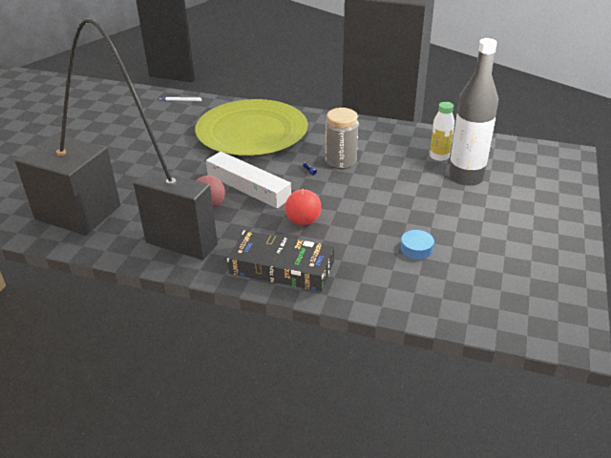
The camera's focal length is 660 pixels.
Question: Please compute the straight-line distance between the plate at pixel (251, 127) and the bottle at pixel (442, 133). Tell me briefly.
Answer: 0.46 m or so.

Question: Which of these two is further from the camera: pixel (284, 188), pixel (529, 348)? Answer in a sentence.
Answer: Pixel (284, 188) lies farther out.

Question: Would you say the bottle at pixel (442, 133) or the cylinder at pixel (416, 244) is farther from the camera? Tell me briefly.
Answer: The bottle.

